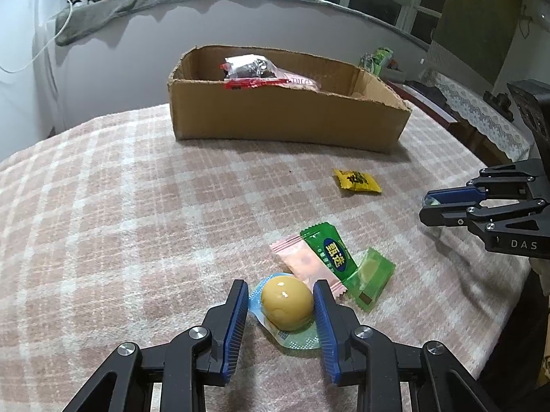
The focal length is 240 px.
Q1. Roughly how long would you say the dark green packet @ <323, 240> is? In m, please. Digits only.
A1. 0.042

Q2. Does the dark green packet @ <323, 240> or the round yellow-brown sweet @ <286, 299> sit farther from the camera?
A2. dark green packet

